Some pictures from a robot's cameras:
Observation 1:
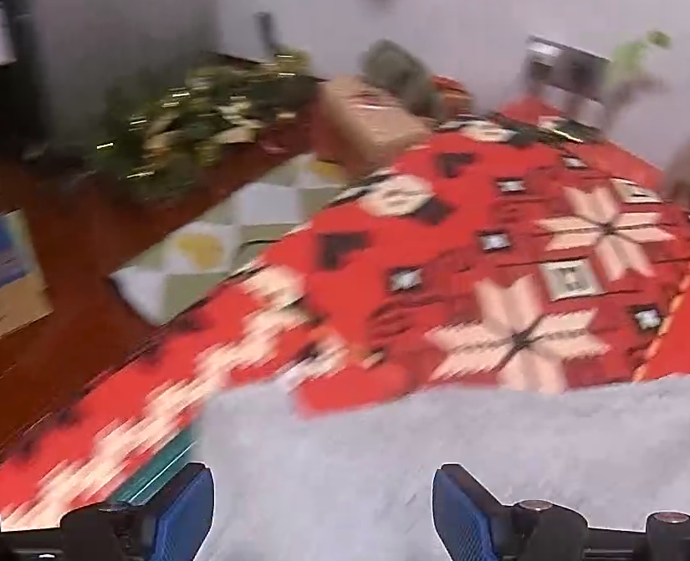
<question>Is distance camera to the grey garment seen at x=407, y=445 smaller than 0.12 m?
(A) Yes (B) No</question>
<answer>(B) No</answer>
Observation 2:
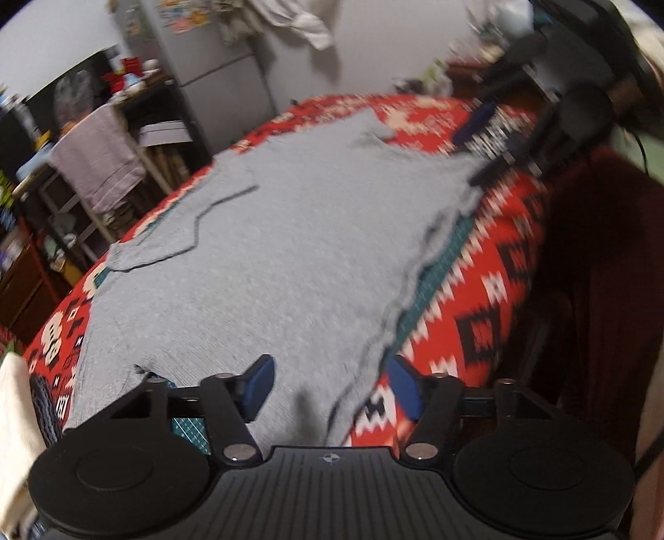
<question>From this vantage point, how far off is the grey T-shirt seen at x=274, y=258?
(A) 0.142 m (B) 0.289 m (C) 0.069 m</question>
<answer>(B) 0.289 m</answer>
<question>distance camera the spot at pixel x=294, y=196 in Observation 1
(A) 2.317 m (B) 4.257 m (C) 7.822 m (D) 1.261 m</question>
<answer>(D) 1.261 m</answer>
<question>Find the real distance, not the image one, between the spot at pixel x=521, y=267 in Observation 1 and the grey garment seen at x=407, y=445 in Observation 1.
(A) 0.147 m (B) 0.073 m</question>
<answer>(A) 0.147 m</answer>
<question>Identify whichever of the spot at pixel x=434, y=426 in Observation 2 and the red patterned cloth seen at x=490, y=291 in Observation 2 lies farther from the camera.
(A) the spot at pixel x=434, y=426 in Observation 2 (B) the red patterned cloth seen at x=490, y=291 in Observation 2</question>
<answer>(B) the red patterned cloth seen at x=490, y=291 in Observation 2</answer>
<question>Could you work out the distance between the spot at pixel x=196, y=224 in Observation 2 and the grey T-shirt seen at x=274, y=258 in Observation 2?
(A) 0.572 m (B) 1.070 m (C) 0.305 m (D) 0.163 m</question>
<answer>(D) 0.163 m</answer>
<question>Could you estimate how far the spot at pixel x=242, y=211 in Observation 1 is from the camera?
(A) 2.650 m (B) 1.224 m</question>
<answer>(B) 1.224 m</answer>
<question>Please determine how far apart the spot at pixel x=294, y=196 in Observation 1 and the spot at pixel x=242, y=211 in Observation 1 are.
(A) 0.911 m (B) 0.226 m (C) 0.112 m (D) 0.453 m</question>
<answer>(C) 0.112 m</answer>
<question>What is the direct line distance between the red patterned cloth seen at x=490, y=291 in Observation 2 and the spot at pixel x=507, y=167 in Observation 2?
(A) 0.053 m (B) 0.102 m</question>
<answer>(B) 0.102 m</answer>
